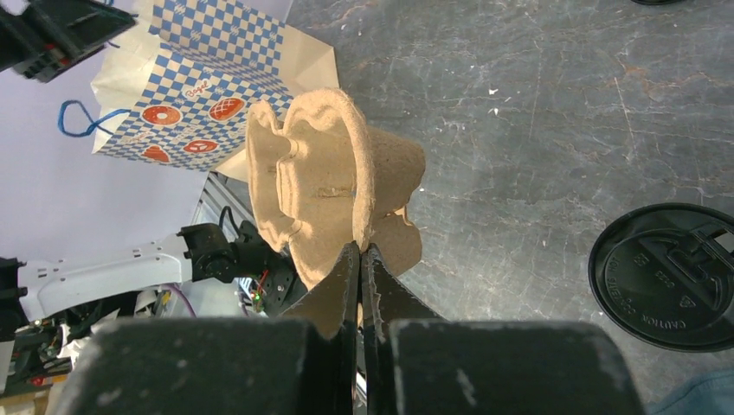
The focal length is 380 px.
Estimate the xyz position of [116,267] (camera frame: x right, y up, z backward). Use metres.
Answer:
(-0.340, -0.080, -0.507)

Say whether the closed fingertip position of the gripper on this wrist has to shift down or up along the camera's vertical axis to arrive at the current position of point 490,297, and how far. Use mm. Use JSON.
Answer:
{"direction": "down", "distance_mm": 81}

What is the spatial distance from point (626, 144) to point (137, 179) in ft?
2.79

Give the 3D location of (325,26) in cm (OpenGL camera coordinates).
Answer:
(-6.9, 32.2, -65.7)

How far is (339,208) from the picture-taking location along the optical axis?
0.569ft

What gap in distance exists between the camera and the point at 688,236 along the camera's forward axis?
21.5 centimetres

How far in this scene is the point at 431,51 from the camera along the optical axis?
500 millimetres

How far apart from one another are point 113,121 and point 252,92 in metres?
0.17

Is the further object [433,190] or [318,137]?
[433,190]

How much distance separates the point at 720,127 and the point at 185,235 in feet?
2.11

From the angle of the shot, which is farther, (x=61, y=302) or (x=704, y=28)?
(x=61, y=302)

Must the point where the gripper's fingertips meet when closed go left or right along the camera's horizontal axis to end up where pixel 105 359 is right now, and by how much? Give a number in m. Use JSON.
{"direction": "left", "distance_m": 0.021}

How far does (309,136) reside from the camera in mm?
166

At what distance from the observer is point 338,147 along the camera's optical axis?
16.8cm

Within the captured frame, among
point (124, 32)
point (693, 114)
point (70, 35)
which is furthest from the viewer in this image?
point (124, 32)

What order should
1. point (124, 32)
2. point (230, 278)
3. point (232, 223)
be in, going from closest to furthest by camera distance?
point (124, 32) < point (230, 278) < point (232, 223)

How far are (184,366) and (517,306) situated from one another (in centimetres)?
40.7

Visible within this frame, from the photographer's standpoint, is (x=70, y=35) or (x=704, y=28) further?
(x=70, y=35)

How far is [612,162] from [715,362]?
0.582 ft

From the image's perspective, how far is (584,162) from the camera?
0.36 metres

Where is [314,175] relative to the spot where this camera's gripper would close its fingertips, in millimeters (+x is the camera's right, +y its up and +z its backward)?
(-21, 32, -19)

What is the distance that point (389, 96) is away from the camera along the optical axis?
0.54 metres

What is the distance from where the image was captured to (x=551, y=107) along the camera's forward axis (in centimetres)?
39.0

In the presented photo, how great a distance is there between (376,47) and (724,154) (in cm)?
43.4

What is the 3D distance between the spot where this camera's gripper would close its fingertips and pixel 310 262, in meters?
0.03

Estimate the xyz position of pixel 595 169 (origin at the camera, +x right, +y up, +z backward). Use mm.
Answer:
(221, 37, -356)

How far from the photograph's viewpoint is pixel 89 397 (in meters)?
0.03
